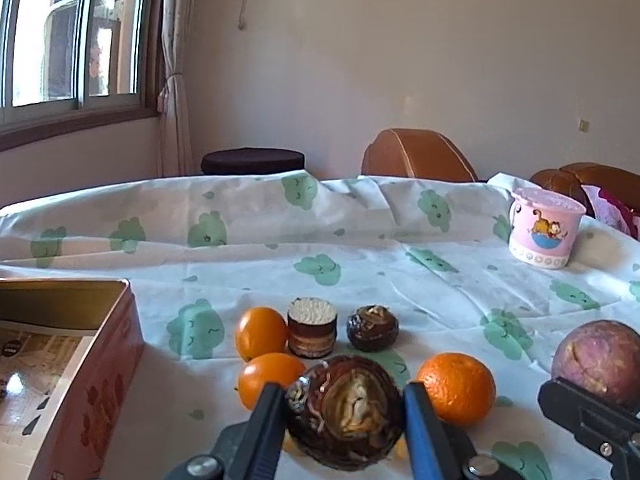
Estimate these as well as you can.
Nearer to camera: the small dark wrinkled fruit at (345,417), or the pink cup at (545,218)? The small dark wrinkled fruit is nearer.
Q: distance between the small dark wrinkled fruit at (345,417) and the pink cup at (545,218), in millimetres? Around 414 millimetres, point to point.
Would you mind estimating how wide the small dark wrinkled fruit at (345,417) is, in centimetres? The small dark wrinkled fruit at (345,417): about 3.5 centimetres.
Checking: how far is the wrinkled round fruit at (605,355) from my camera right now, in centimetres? 12.0 centimetres from the camera.
